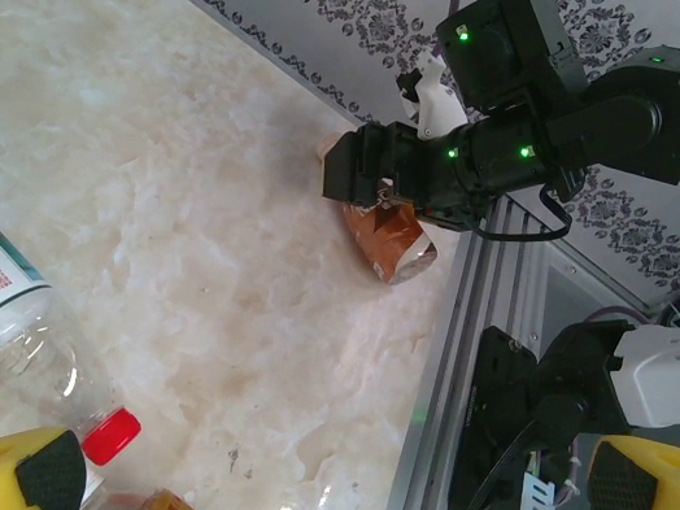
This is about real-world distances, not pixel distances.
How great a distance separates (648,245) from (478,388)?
13.73 inches

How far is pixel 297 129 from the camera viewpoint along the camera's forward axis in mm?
542

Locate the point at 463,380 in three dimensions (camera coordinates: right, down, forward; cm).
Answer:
(12.1, 12.3, 49.5)

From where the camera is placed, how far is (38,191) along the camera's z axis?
0.370 metres

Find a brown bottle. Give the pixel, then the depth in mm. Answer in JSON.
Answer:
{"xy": [395, 239], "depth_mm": 458}

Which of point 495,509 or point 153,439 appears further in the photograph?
point 495,509

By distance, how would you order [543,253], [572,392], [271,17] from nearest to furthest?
[572,392], [271,17], [543,253]

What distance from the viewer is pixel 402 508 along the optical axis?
1.313 feet

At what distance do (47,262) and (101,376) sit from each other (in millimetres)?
95

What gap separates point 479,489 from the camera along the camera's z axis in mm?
422

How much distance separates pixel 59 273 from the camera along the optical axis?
35.1cm

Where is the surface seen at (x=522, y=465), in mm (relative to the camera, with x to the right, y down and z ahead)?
(166, 192, 459)

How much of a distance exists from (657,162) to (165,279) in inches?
13.11

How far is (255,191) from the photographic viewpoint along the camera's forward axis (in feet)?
1.554

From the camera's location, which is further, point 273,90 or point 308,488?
point 273,90

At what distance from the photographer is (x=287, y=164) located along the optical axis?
510mm

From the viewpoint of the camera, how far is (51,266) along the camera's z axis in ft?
1.150

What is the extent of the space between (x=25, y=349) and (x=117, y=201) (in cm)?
13.4
